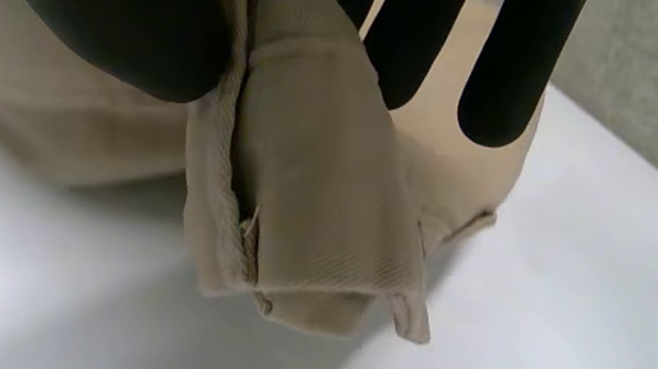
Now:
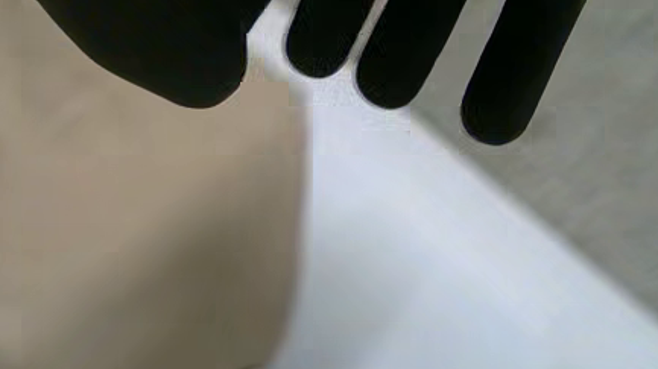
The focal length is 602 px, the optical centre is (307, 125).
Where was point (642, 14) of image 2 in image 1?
out of view
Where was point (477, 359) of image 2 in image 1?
out of view
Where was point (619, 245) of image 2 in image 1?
out of view
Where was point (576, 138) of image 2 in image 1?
out of view
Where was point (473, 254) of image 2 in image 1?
[655, 223]
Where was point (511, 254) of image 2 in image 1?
out of view
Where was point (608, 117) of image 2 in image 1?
out of view
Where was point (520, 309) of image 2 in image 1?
out of view
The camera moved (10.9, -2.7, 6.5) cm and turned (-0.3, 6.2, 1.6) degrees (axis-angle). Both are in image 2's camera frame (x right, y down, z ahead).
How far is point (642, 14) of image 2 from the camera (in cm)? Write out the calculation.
Match in image 1: out of view, so can't triangulate
Depth: about 49.9 cm
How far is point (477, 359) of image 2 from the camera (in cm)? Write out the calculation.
Match in image 1: out of view, so can't triangulate
Depth: about 36.1 cm
